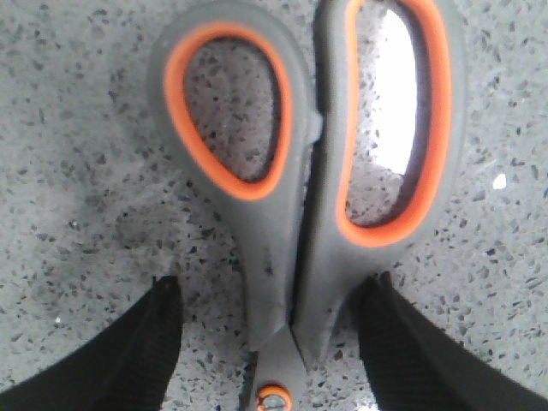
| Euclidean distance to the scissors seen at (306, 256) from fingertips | 1.7 centimeters. |
